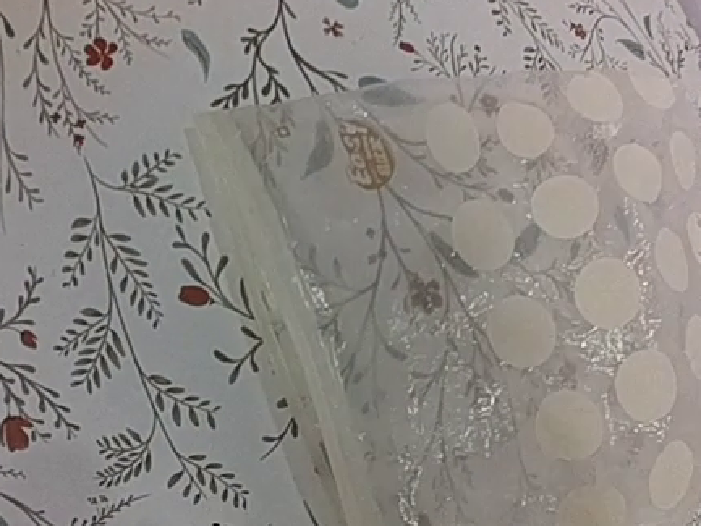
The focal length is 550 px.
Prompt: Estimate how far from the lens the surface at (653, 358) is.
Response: About 0.283 m

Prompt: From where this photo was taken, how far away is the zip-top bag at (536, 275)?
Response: About 0.254 m

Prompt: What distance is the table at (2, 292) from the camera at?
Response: About 0.160 m

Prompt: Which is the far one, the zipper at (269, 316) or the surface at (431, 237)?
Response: The surface at (431, 237)

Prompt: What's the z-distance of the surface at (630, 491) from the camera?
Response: About 0.260 m

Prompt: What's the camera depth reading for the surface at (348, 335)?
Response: About 0.209 m

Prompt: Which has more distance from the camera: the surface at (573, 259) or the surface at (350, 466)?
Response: The surface at (573, 259)

